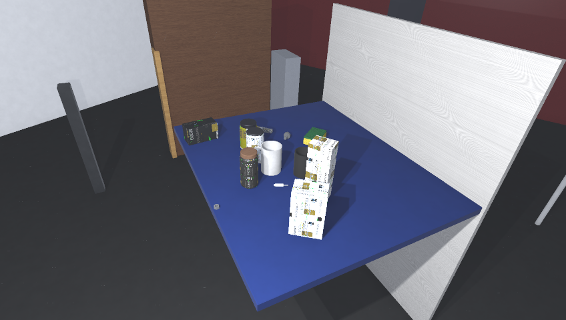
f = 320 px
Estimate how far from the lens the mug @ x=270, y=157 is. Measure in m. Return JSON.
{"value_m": 1.12}
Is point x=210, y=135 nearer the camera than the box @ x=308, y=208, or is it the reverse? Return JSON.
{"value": "box @ x=308, y=208"}
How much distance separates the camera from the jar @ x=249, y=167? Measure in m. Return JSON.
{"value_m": 1.04}
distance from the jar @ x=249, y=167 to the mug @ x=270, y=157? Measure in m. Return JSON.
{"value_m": 0.11}
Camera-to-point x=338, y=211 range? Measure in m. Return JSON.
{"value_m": 1.01}
